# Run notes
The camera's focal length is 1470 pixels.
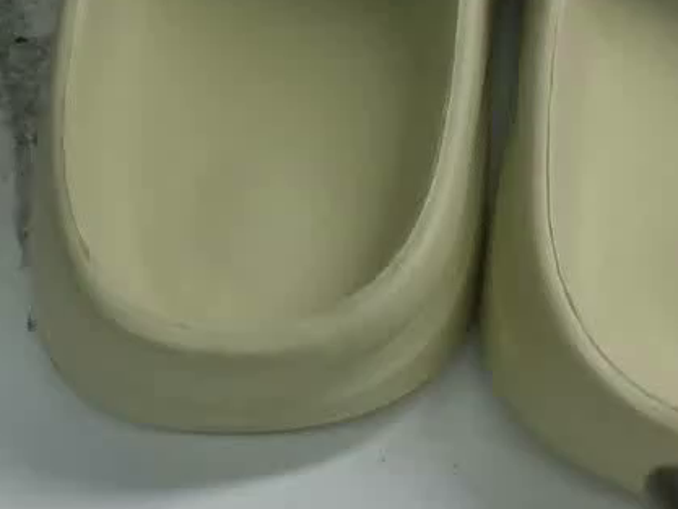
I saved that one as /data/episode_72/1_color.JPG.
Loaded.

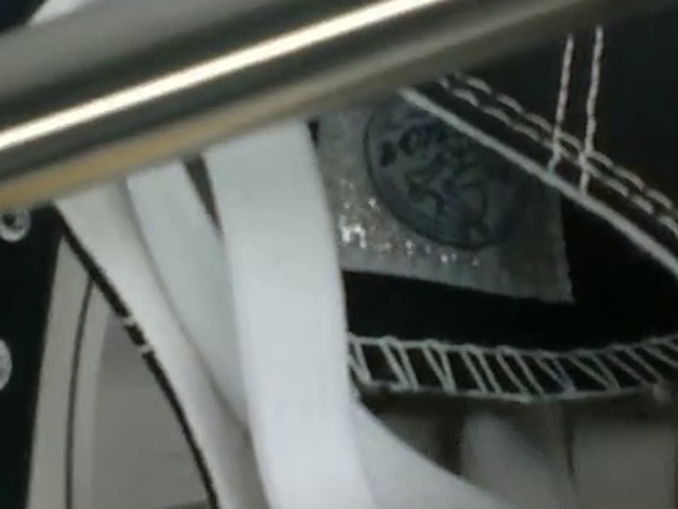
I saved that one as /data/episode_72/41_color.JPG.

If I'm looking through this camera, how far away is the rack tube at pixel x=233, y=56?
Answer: 9.0 centimetres
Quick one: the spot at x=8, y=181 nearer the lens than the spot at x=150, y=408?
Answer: yes
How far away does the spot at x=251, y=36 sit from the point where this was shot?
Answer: 8.9 centimetres
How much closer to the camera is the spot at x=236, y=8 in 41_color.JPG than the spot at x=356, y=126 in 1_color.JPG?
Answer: 21.6 centimetres
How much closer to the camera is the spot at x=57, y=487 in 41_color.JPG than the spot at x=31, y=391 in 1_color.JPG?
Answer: 5.3 centimetres
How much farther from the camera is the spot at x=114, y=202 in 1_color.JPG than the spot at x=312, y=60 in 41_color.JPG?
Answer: 19.5 centimetres
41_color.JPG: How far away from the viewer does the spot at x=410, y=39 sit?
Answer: 8.8 centimetres
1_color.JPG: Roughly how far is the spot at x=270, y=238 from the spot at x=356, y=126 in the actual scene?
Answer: 3.5 centimetres
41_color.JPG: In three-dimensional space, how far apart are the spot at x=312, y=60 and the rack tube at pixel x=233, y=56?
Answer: 0.5 centimetres
